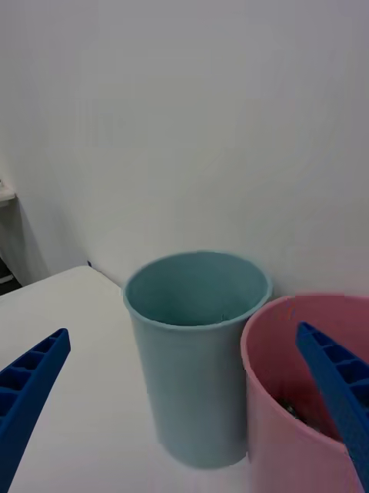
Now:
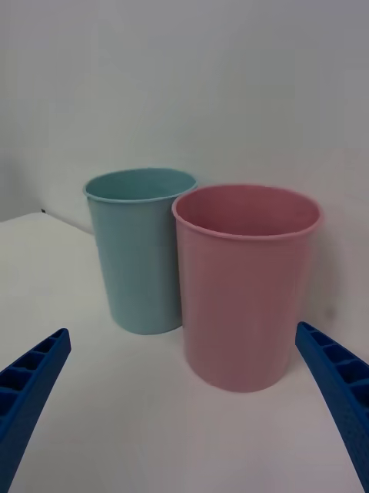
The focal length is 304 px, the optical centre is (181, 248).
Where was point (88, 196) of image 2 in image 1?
[130, 309]
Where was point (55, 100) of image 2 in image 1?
[100, 159]
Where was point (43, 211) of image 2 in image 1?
[89, 264]
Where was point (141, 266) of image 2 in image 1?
[196, 396]
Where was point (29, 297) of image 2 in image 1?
[66, 390]
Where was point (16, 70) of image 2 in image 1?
[63, 128]
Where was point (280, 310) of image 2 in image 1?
out of view
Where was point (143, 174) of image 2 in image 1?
[197, 257]
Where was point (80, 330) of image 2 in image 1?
[120, 452]
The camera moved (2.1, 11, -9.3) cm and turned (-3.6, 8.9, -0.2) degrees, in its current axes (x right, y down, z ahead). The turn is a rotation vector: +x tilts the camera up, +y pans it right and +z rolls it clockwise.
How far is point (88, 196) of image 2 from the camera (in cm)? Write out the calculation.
In image 1: (130, 309)
Lens distortion: small
Without the rotation = (130, 309) rotated by (3.6, -8.9, 0.2) degrees = (80, 291)
Parallax in y = 291 - 196 = 95 px
Pixels from centre = 291 - 248 = 43 px
Depth = (focal length * move down - pixels from centre * move ahead) / parallax = (304 * 11 - 43 * (-9.3)) / 95 = (3344 - (-399.9)) / 95 = 3743.9 / 95 = 39.4 cm
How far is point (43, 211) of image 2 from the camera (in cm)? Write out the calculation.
In image 1: (89, 264)
Lens distortion: small
Without the rotation = (89, 264) rotated by (3.6, -8.9, 0.2) degrees = (35, 245)
Parallax in y = 245 - 211 = 34 px
Pixels from centre = 245 - 248 = -3 px
Depth = (focal length * move down - pixels from centre * move ahead) / parallax = (304 * 11 - (-3) * (-9.3)) / 34 = (3344 - 27.9) / 34 = 3316.1 / 34 = 97.5 cm
